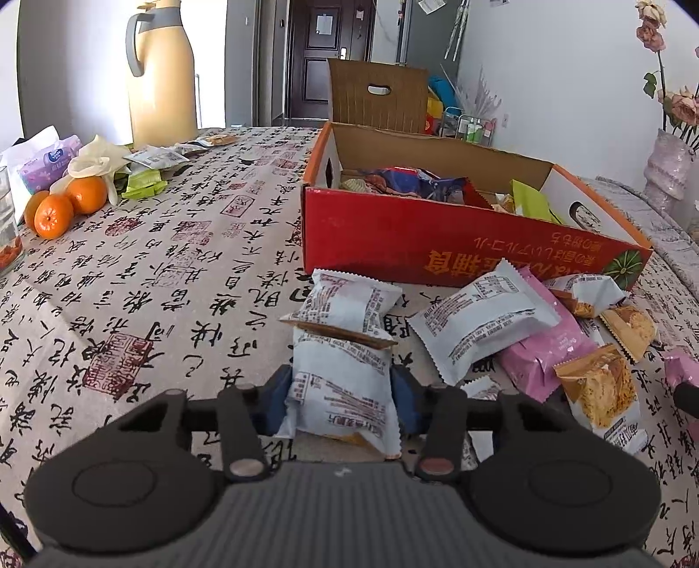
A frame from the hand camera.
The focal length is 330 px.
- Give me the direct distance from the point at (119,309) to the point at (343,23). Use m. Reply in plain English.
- Estimated: 4.79m.
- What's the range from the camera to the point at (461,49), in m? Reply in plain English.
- That's 2.18m.
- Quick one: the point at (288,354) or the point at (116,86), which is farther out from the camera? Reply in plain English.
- The point at (116,86), by depth.
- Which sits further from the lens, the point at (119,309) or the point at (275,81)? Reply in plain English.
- I think the point at (275,81).
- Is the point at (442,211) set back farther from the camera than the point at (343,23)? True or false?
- false
